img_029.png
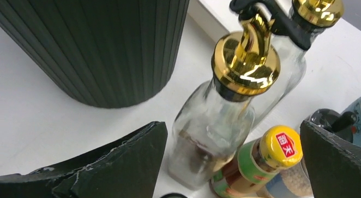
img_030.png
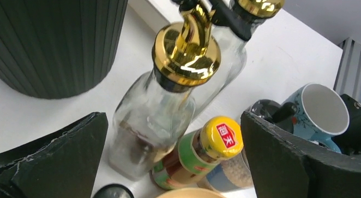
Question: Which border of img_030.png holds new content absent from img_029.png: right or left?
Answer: Right.

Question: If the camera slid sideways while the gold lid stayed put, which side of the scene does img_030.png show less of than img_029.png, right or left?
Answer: Left.

